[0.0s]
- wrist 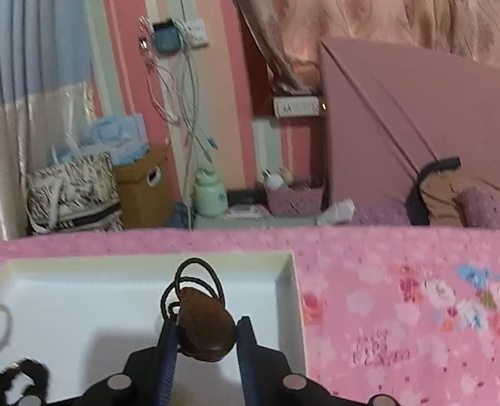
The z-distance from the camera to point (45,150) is 70.3cm.
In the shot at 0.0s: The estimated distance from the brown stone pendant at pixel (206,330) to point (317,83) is 94.4cm.
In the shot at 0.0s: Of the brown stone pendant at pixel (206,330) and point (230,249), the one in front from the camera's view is the brown stone pendant at pixel (206,330).
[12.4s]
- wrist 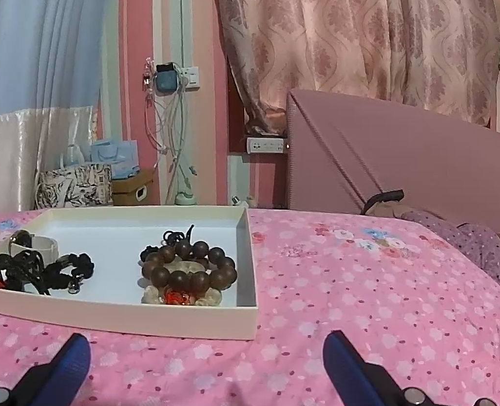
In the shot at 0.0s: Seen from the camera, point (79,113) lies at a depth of 92.5cm.
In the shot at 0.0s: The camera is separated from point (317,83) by 90.9cm.
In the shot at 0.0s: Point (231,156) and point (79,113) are 57.1cm apart.
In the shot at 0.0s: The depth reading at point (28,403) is 4.7cm.
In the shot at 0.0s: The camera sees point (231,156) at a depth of 102.0cm.
